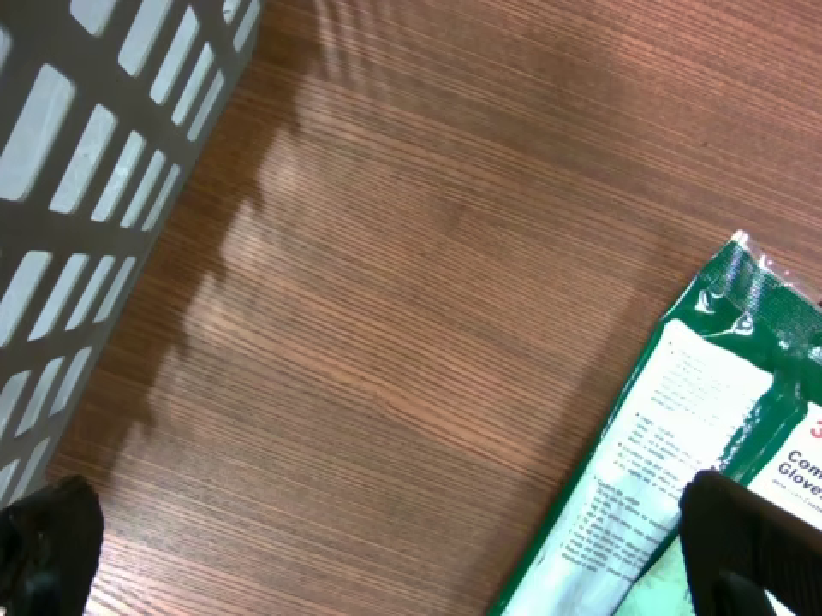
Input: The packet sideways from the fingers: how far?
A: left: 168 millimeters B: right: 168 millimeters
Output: B
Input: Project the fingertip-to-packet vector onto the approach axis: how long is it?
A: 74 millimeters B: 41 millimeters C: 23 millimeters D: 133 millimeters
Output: D
